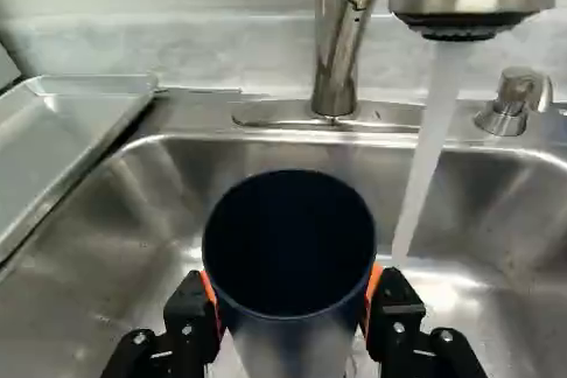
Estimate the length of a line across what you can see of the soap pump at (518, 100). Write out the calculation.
True size ≈ 7.4 cm
Endpoints: (497, 135), (536, 72)
Apparent size = √((536 − 497)² + (135 − 72)²) = 74 px
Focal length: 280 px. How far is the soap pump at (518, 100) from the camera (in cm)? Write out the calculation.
Distance = focal length × true size ÷ apparent size = 280 × 7.4 ÷ 74 = 28.0 cm
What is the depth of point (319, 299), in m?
0.191
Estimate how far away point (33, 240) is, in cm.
24.7
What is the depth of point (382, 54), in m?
0.362
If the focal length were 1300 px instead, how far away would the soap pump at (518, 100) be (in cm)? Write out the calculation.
Distance = focal length × true size ÷ apparent size = 1300 × 7.4 ÷ 74 = 130.0 cm
